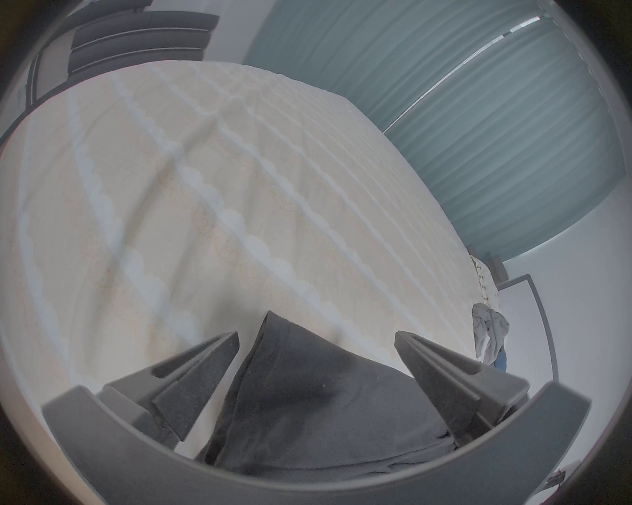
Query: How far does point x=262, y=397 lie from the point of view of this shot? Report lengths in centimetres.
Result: 8.6
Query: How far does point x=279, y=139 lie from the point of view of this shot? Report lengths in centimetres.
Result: 21.3
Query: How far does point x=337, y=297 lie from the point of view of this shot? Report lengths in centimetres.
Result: 16.1
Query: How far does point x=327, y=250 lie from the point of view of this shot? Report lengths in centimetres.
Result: 17.9
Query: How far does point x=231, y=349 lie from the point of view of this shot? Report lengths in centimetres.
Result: 7.9
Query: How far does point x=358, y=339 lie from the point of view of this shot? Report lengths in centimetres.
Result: 15.5
